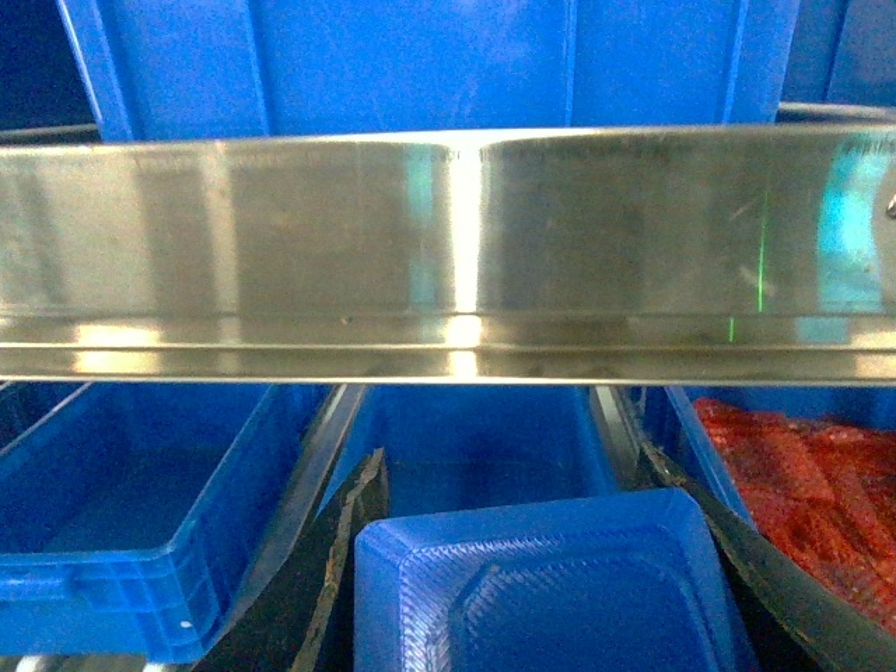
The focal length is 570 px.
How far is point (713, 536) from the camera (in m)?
0.075
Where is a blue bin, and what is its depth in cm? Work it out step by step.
Position in the image: (172, 69)
Endpoints: (81, 70), (784, 70)
Span in the image = 784 - 81 = 703 px
True span: about 27.5 cm
Depth = focal length * true span / span in the image = 570 * 27.5 / 703 = 22.3 cm
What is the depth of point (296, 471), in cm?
76.6
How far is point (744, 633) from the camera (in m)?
0.071
